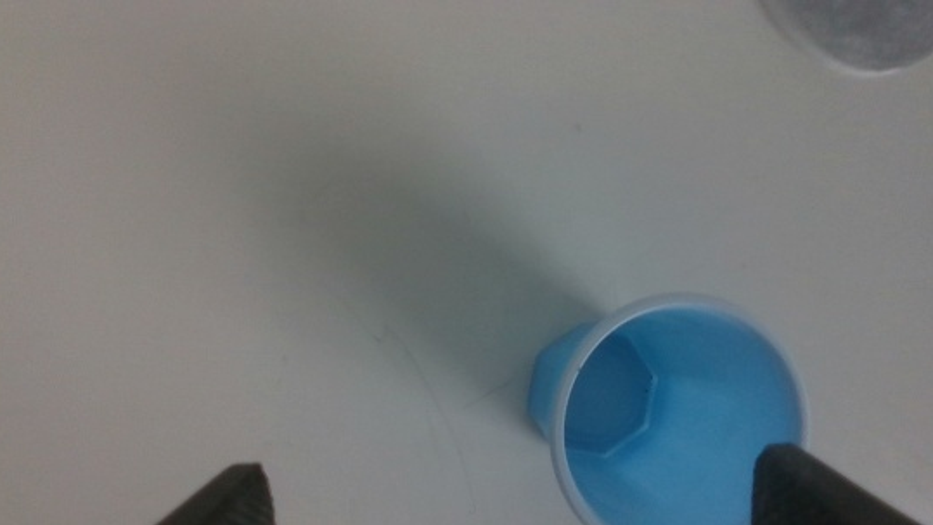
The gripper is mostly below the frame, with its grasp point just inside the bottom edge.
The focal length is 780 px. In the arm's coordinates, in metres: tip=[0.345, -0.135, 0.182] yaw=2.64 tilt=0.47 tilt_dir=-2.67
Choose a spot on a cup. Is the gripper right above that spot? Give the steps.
Cup: at (663, 395)
Spot straight below the gripper: (388, 416)
Gap right in the picture ≈ 0.097 m
Gap up in the picture ≈ 0.003 m
Picture right, in the arm's axes = (cos(yaw), sin(yaw)) = (cos(2.64), sin(2.64)) = (-0.877, 0.481)
Picture up, in the arm's axes = (-sin(yaw), cos(yaw)) = (-0.481, -0.877)
Move = gap right × picture right + gap up × picture up = 0.097 × (-0.877, 0.481) + 0.003 × (-0.481, -0.877) = (-0.087, 0.044) m
Target = tip + move = (0.345, -0.135) + (-0.087, 0.044) = (0.258, -0.091) m
Distance to move = √((-0.087)² + 0.044²) = 0.097 m
Lined up (within 0.02 m)? 0.097 ≥ 0.02, so no
